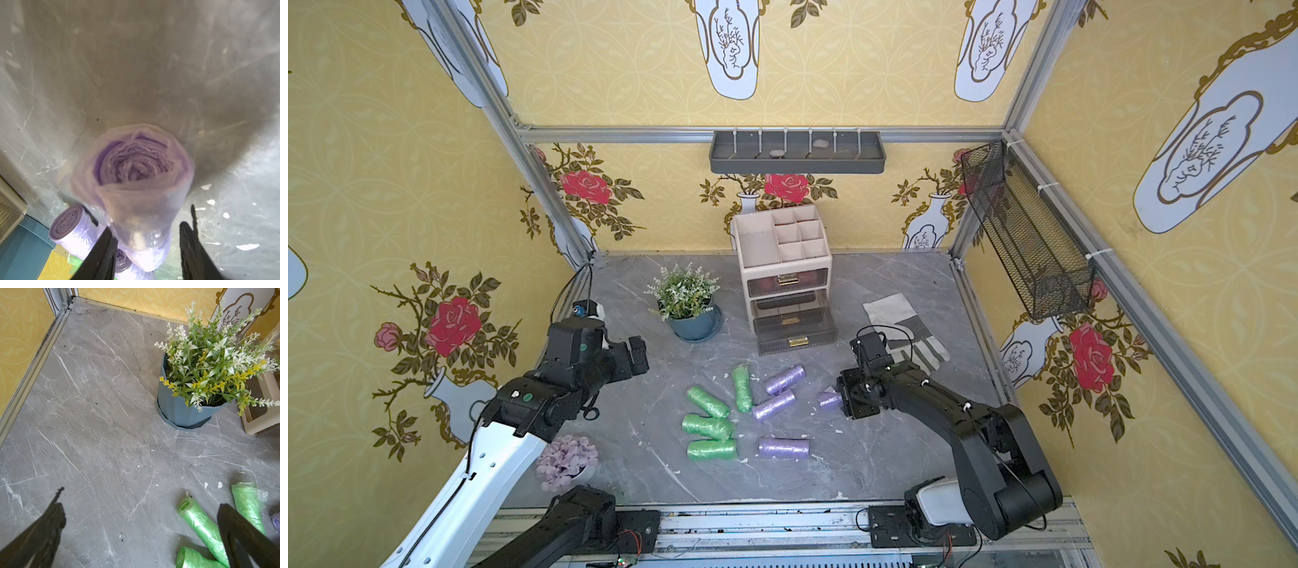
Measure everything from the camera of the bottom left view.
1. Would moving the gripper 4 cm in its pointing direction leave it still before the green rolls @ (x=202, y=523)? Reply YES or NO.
YES
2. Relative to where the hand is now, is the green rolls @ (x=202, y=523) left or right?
right
